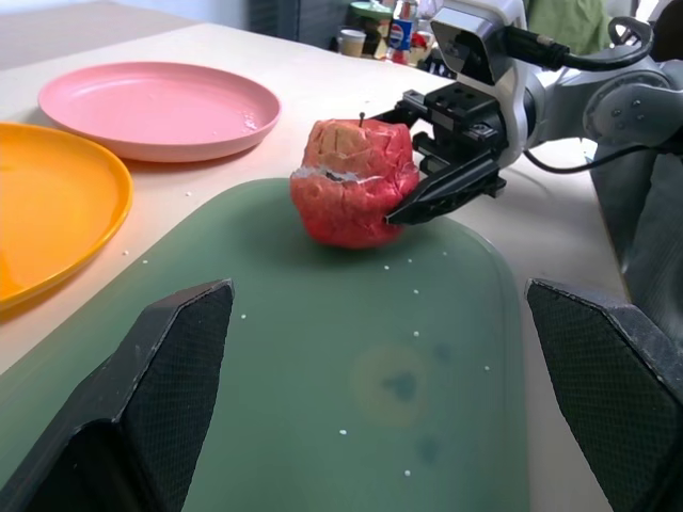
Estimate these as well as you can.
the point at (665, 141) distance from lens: 29.9 cm.
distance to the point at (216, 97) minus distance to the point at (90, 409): 38.0 cm.
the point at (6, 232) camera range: 23.8 cm.
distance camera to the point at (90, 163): 29.2 cm.
